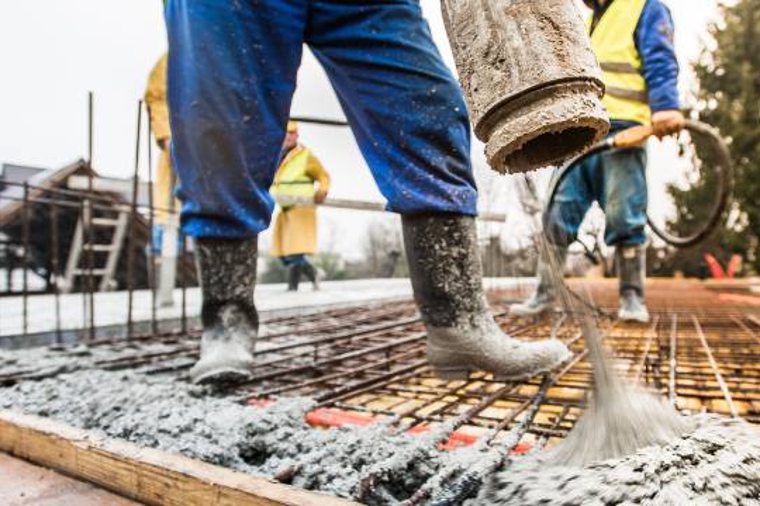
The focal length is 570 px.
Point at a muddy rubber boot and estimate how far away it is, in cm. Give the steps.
Pixel: (465, 305)
Opposite edges: (410, 215), (510, 378)
Size in pixels = √((510 − 410)² + (378 − 215)²) = 191 px
Actual size ≈ 40.5 cm
Depth = focal length × actual size ÷ size in pixels = 570 × 40.5 ÷ 191 = 120.9 cm
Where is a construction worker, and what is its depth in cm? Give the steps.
Pixel: (162, 142)
Opposite edges: (158, 59), (159, 253)
Size in pixels = √((159 − 158)² + (253 − 59)²) = 194 px
Actual size ≈ 105.6 cm
Depth = focal length × actual size ÷ size in pixels = 570 × 105.6 ÷ 194 = 310.3 cm
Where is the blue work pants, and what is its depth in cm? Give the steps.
Pixel: (604, 190)
Opposite edges: (545, 232), (645, 172)
Size in pixels = √((645 − 545)² + (232 − 172)²) = 117 px
Actual size ≈ 48.6 cm
Depth = focal length × actual size ÷ size in pixels = 570 × 48.6 ÷ 117 = 236.8 cm
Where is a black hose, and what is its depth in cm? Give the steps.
Pixel: (718, 196)
Opposite edges: (555, 182), (732, 184)
Size in pixels = √((732 − 555)² + (184 − 182)²) = 177 px
Actual size ≈ 72.1 cm
Depth = focal length × actual size ÷ size in pixels = 570 × 72.1 ÷ 177 = 232.2 cm
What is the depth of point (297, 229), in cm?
427.0
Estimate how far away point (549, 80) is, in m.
0.829
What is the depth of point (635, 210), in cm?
231.1
